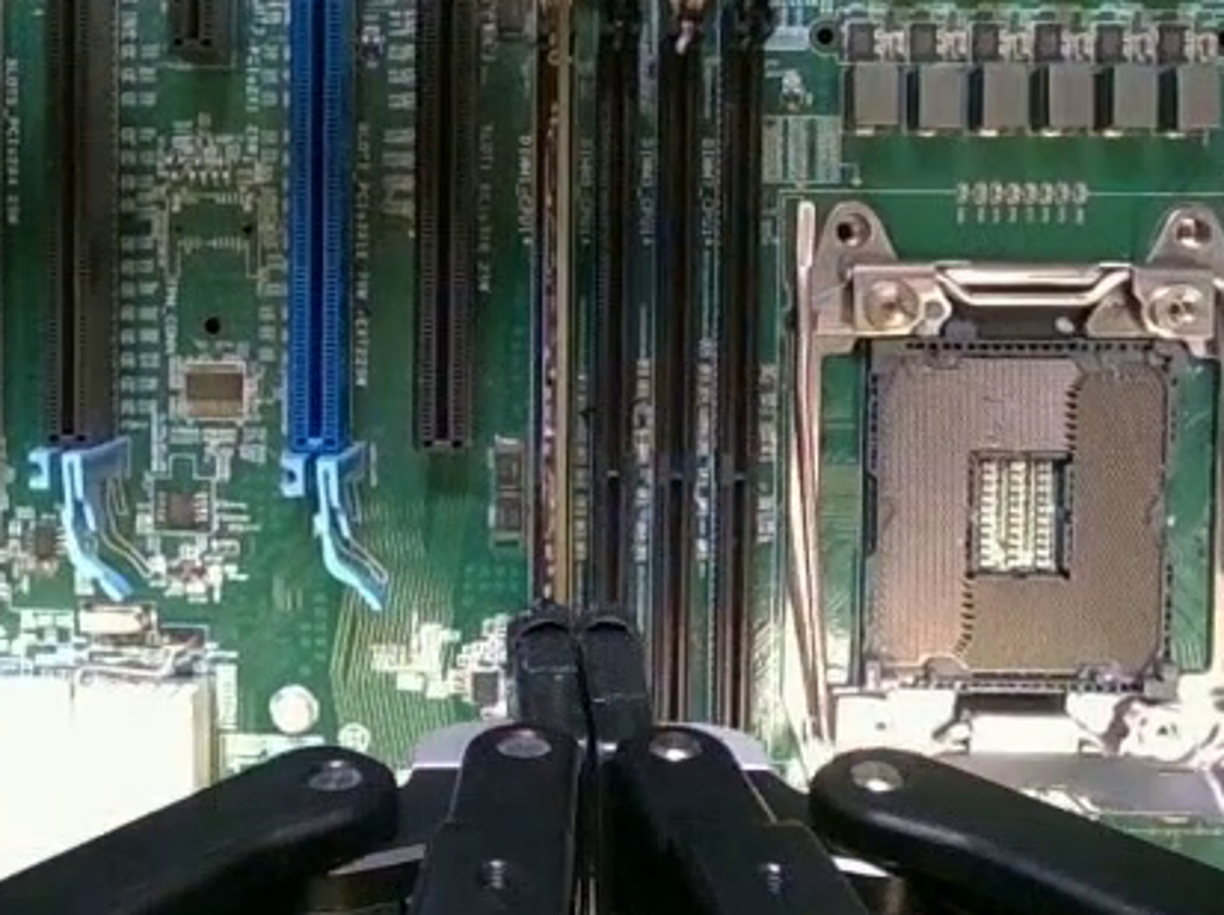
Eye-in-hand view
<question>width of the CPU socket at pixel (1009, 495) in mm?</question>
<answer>48 millimeters</answer>
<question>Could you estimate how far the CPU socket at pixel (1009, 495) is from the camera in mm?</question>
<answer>193 millimeters</answer>
